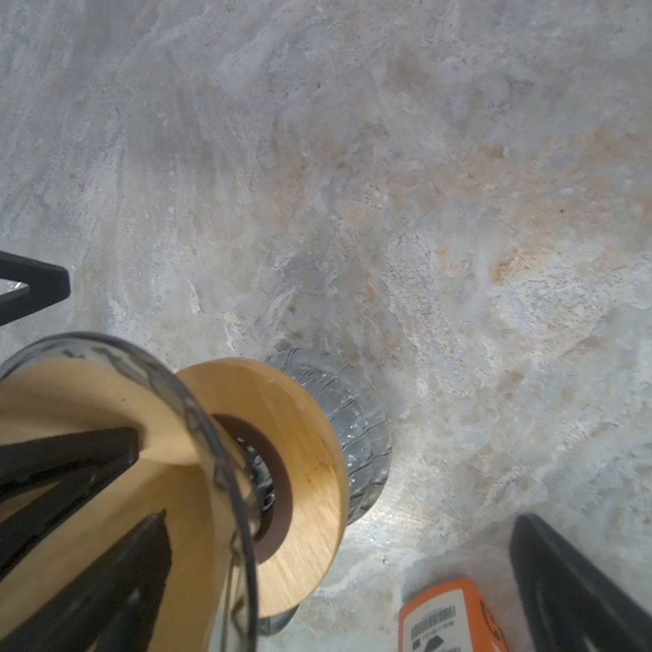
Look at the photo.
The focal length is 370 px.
- TCP vertical move in camera frame for the orange filter box at <447, 621>: Down.
- L/R offset to the orange filter box at <447, 621>: 0.060 m to the right.
